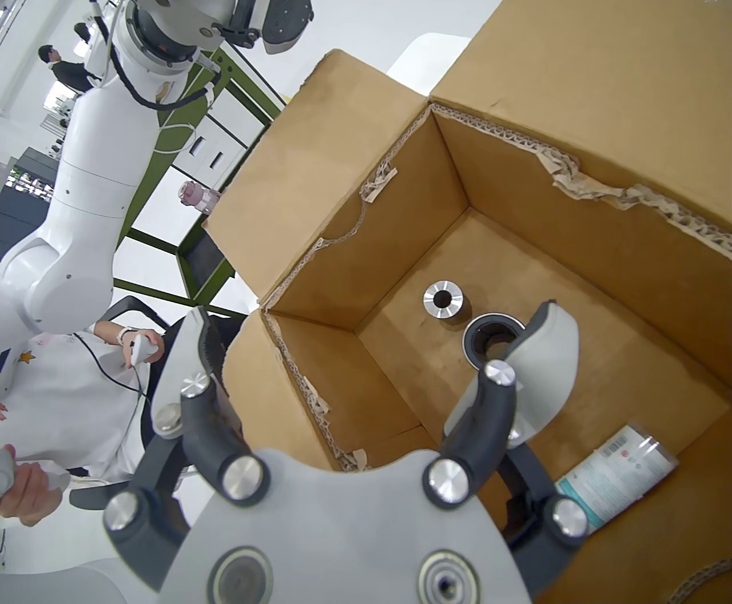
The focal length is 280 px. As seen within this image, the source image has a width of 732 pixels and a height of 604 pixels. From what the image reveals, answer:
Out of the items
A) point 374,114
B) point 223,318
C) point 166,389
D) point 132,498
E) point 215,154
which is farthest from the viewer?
point 215,154

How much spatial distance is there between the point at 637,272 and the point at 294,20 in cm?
32.5

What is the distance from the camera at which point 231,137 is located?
1480 mm

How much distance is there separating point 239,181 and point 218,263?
69.2 cm

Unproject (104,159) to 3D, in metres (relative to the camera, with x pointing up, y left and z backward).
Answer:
(0.143, 0.284, -0.292)

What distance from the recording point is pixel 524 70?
165 millimetres

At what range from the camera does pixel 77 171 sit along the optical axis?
284 millimetres

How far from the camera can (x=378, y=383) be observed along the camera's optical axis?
296 mm

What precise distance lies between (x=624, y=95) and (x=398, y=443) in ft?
0.925

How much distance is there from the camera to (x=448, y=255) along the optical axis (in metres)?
0.328

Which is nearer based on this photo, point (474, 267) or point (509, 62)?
point (509, 62)

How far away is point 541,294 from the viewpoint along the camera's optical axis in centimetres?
26.2

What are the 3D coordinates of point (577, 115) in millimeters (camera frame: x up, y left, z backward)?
(96, -125, -142)

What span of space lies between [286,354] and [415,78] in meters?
0.491

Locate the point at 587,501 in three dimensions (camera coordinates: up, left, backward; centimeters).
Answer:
(-16.0, -17.3, -17.9)

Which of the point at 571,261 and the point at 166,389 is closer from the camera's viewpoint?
the point at 166,389

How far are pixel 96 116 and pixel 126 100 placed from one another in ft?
0.118

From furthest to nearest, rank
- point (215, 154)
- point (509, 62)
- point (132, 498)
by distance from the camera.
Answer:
point (215, 154) → point (509, 62) → point (132, 498)

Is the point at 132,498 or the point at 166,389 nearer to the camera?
the point at 132,498

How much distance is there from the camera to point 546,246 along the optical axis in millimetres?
252

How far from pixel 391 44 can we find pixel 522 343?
205.2 centimetres

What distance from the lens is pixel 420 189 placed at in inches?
10.33

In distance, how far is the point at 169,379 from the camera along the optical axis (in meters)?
0.088
